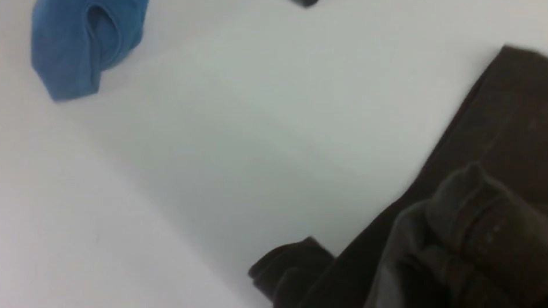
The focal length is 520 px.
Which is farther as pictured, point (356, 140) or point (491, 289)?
point (356, 140)

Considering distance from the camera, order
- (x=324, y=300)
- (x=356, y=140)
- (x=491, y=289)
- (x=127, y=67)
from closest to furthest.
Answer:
(x=491, y=289) < (x=324, y=300) < (x=356, y=140) < (x=127, y=67)

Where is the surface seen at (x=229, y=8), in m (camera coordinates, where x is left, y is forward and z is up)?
(0.036, 0.422, 0.116)

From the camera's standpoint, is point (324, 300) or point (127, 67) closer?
point (324, 300)

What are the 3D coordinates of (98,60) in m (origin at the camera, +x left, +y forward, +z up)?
(0.152, 0.452, 0.081)

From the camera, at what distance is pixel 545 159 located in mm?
296

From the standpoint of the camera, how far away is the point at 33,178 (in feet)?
1.496

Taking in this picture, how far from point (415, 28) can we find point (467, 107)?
0.067 metres

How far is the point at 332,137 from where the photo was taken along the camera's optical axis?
14.03 inches

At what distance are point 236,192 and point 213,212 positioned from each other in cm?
2.3

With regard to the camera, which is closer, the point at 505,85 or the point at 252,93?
the point at 505,85

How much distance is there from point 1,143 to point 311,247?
33.0cm

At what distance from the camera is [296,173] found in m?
0.359

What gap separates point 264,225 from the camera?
1.174ft

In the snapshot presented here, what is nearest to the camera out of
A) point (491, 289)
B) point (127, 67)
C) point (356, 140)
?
point (491, 289)

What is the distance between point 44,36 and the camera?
458 millimetres

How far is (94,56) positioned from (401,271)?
405 mm

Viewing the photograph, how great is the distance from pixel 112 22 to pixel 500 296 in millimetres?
410

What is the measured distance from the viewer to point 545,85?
12.02 inches

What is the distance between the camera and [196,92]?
41.2cm

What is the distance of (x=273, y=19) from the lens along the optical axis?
0.402 meters

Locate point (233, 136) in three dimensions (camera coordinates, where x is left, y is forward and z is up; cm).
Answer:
(3.0, 38.7, 1.3)

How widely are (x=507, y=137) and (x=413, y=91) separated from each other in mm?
64
